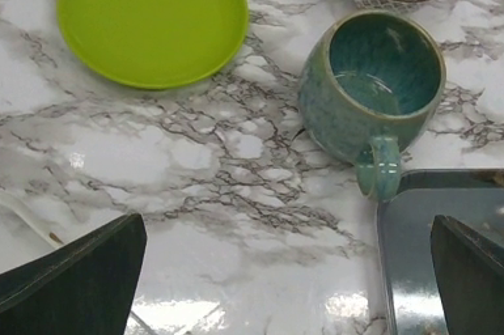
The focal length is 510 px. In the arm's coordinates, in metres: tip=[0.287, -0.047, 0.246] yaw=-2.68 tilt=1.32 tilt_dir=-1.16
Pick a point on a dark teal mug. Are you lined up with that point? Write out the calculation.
Dark teal mug: at (373, 75)
Where the gripper would land, going straight down: (231, 329)
Error right in the image ≈ 0.104 m
Error up in the image ≈ 0.205 m
Image right, in the arm's axes = (cos(yaw), sin(yaw)) = (cos(-2.68), sin(-2.68)) = (-0.895, -0.445)
Image up, in the arm's axes = (-sin(yaw), cos(yaw)) = (0.445, -0.895)
Move = error right * image right + error up * image up = 0.104 * (-0.895, -0.445) + 0.205 * (0.445, -0.895) = (-0.002, -0.230) m
Target = tip + move = (0.287, -0.047) + (-0.002, -0.230) = (0.285, -0.277) m
Length of the move = sqrt((-0.002)^2 + (-0.230)^2) = 0.230 m
Lined up (within 0.02 m)? 0.230 >= 0.02, so no
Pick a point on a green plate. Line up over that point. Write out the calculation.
Green plate: at (152, 12)
Where the gripper would land, going straight down: (231, 329)
Error right in the image ≈ -0.084 m
Error up in the image ≈ 0.252 m
Image right, in the arm's axes = (cos(yaw), sin(yaw)) = (cos(-2.68), sin(-2.68)) = (-0.895, -0.445)
Image up, in the arm's axes = (-sin(yaw), cos(yaw)) = (0.445, -0.895)
Move = error right * image right + error up * image up = -0.084 * (-0.895, -0.445) + 0.252 * (0.445, -0.895) = (0.187, -0.188) m
Target = tip + move = (0.287, -0.047) + (0.187, -0.188) = (0.474, -0.235) m
Length of the move = sqrt(0.187^2 + (-0.188)^2) = 0.265 m
Lined up before moving (within 0.02 m)? 0.265 >= 0.02, so no
